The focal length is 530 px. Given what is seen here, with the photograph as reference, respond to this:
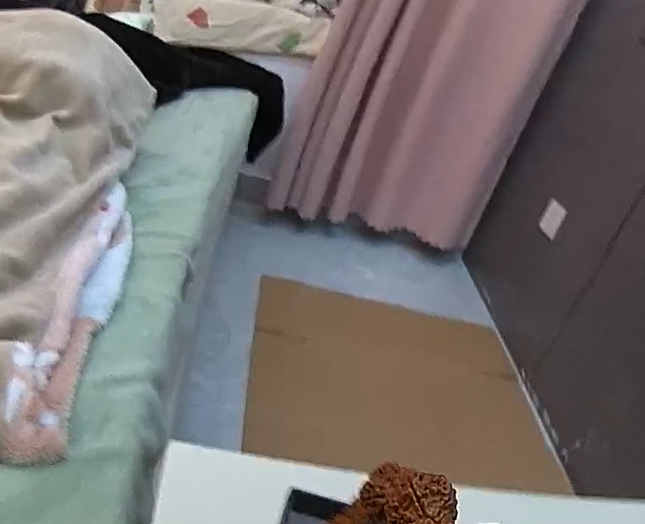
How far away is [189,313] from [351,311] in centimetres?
78.3

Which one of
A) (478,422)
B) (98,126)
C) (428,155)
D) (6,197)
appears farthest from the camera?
(428,155)

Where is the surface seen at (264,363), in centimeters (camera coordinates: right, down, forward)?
(-12.1, 20.6, 108.2)

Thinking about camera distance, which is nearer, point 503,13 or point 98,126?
point 98,126

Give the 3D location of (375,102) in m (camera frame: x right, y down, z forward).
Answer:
(0.135, -0.472, 1.508)

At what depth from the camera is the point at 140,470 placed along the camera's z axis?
0.943 ft

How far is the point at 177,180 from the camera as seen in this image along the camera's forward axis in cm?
65.7

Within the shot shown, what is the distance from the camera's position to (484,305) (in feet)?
5.239

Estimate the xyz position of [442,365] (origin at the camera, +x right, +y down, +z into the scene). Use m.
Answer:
(0.290, 0.249, 1.243)

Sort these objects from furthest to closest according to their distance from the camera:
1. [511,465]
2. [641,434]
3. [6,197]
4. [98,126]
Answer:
[511,465] > [641,434] > [98,126] > [6,197]

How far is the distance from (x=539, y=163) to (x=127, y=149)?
4.133 feet

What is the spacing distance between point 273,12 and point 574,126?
942mm

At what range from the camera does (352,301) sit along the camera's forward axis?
4.568 feet

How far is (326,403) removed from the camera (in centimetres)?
102.1

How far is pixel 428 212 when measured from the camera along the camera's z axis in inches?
67.36

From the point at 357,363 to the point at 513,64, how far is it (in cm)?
100.3

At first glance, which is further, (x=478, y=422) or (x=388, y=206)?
(x=388, y=206)

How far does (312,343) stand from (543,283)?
2.049 feet

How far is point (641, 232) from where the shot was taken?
98.8 cm

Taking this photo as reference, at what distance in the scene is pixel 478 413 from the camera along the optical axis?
3.633 ft

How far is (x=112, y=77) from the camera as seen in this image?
1.884 feet

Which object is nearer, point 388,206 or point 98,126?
point 98,126

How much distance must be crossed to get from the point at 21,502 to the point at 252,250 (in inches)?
50.36
